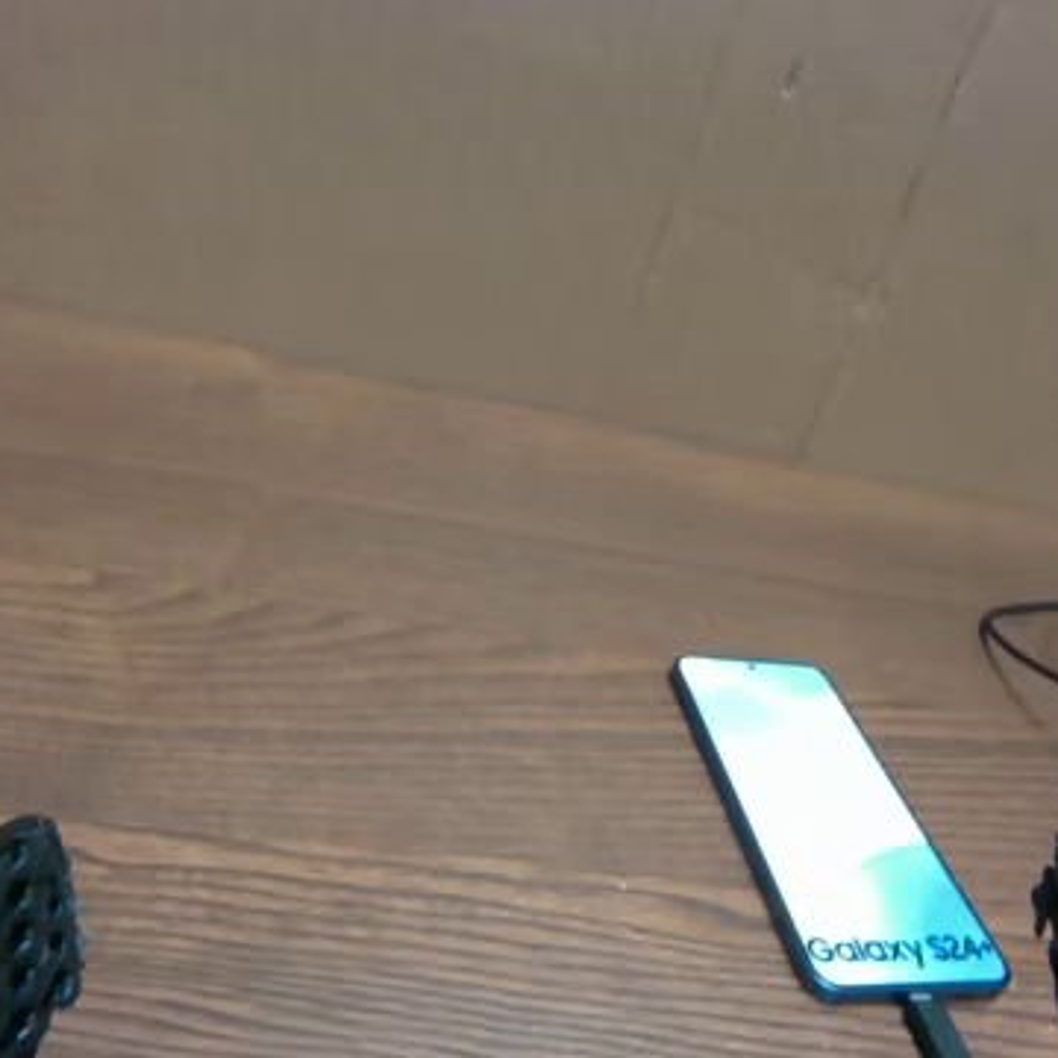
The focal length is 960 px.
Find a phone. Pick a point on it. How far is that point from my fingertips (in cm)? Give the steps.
Where the fingertips would meet: at (524, 869), depth ≈ 9.5 cm
Phone: at (880, 927), depth ≈ 31.4 cm
Ahead = object depth − fingertip depth = 31.4 − 9.5 = 21.9 cm
Right of the fingertips ≈ 11.5 cm
Down from the fingertips ≈ 9.7 cm
Straight-line distance = √(ahead² + right² + down²) = √(21.9² + 11.5² + 9.7²) = 26.6 cm
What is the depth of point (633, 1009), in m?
0.275
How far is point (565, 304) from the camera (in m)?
0.599
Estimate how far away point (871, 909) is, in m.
0.319
